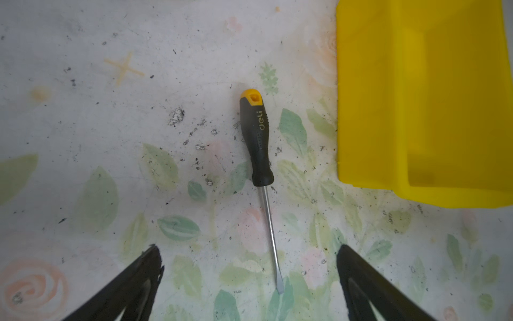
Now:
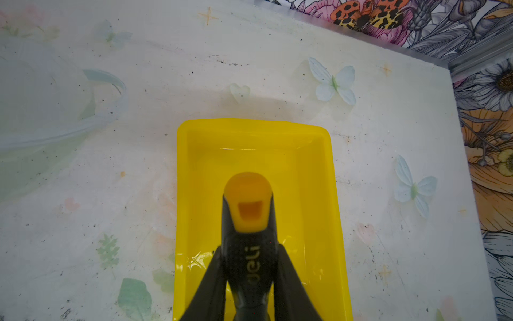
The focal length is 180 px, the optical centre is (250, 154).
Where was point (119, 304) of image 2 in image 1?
[280, 130]
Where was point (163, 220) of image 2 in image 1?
[314, 65]
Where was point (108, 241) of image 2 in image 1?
[268, 69]
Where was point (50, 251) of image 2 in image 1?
[220, 63]
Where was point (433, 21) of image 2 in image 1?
out of view
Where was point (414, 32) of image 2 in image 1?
out of view
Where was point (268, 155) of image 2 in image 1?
[402, 30]
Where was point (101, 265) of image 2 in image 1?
[263, 90]
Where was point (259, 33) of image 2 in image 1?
out of view
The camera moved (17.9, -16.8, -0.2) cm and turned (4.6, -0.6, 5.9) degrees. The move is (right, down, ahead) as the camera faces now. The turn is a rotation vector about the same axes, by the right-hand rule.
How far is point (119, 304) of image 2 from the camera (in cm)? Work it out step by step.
Match in image 1: (280, 130)
Lens distortion: small, but non-square pixels can throw off triangulation
Estimated depth: about 20.0 cm
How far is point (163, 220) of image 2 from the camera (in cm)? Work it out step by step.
Match in image 1: (314, 65)
Lens distortion: small, but non-square pixels can throw off triangulation
Estimated depth: about 22.7 cm
